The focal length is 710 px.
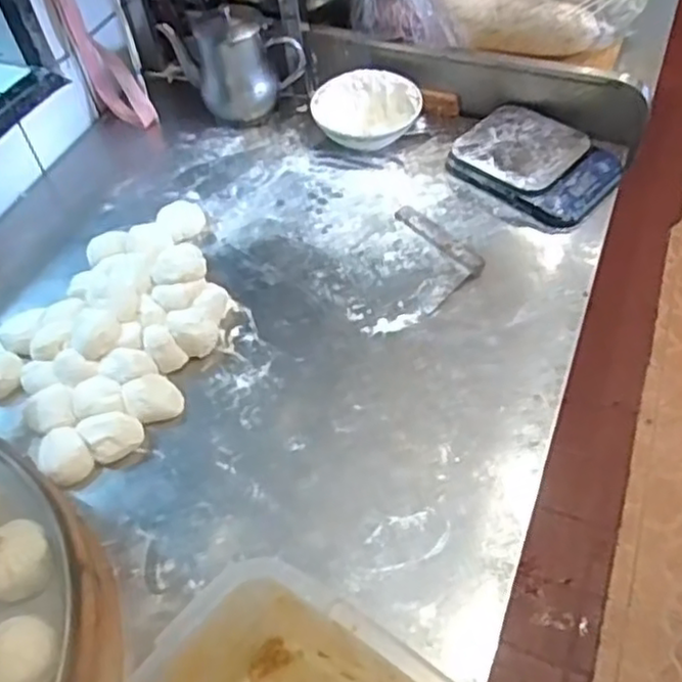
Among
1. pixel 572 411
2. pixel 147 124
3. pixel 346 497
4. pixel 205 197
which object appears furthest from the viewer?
pixel 572 411

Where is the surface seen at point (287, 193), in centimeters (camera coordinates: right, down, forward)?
(-7.5, -20.7, 99.7)

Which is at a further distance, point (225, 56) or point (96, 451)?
point (225, 56)

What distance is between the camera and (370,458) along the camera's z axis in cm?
73.5

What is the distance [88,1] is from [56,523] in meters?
0.781

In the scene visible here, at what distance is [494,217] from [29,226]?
0.652m

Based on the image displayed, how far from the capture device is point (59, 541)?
59.9cm

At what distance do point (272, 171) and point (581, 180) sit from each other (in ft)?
1.416

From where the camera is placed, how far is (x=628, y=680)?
4.247 ft

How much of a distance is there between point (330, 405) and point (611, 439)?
3.325 ft

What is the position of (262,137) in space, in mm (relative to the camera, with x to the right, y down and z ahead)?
(-120, -310, 1081)

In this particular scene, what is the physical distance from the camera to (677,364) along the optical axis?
5.537 ft

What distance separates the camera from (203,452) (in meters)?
0.757

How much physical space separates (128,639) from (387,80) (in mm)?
815

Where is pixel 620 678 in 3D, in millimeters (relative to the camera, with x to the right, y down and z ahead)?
(513, 621, 1297)

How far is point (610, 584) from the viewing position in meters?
1.397

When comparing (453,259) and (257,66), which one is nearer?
(453,259)

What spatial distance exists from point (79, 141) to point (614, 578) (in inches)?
50.06

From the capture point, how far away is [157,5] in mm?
1135

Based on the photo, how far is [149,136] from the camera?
3.683 feet

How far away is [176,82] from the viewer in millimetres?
1214

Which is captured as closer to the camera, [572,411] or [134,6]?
[134,6]

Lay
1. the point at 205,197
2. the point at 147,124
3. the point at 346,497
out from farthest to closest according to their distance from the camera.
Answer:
the point at 147,124 > the point at 205,197 > the point at 346,497
